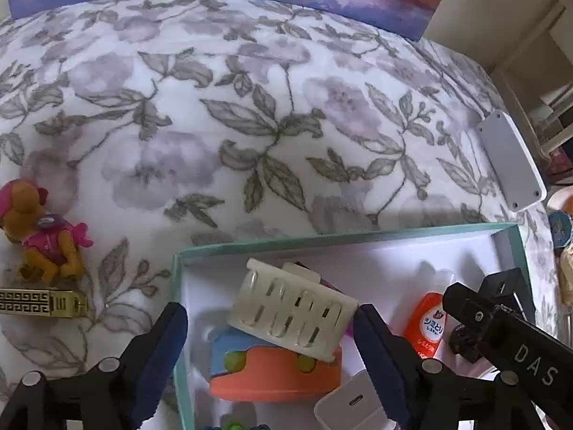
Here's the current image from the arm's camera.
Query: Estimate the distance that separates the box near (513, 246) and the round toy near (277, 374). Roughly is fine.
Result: 0.25 m.
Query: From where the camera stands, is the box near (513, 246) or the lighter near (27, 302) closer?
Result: The lighter.
